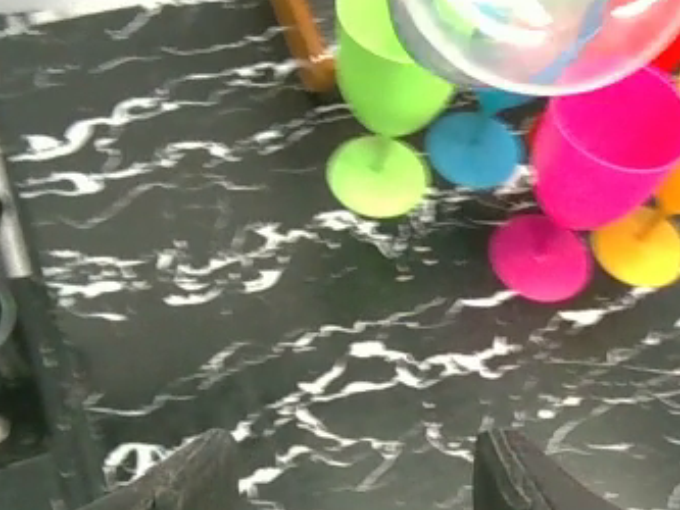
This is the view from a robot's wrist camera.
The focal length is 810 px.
How far does the spot at column 521, row 335 lie from the point of view of this shot? Answer in a sentence.

That's 22.3 inches.

The spot at column 158, row 370 or the spot at column 170, row 151, which one's closer? Answer in a sentence.

It's the spot at column 158, row 370.

the depth at the spot at column 391, row 131? Tell me briefly.

Estimated at 21.5 inches.

What is the distance between the camera and the spot at column 646, row 398? Answer in a sentence.

That's 21.5 inches.

